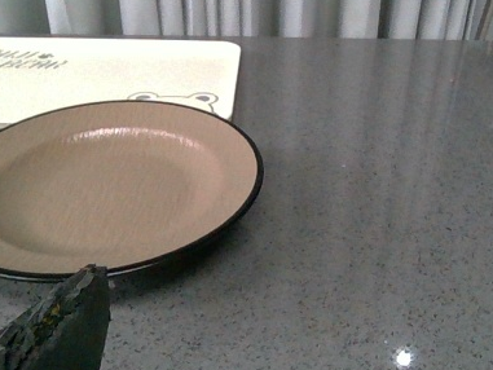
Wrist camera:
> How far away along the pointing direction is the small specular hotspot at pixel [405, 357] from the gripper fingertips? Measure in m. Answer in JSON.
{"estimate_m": 0.119}
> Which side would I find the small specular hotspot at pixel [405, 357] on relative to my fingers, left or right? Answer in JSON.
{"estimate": "right"}
